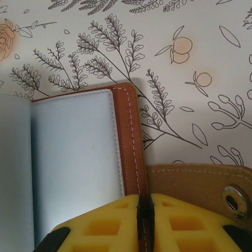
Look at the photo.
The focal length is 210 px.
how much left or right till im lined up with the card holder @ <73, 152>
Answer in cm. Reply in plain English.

It comes to 3.3 centimetres left.

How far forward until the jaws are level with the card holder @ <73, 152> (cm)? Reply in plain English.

Close to 1.2 centimetres.

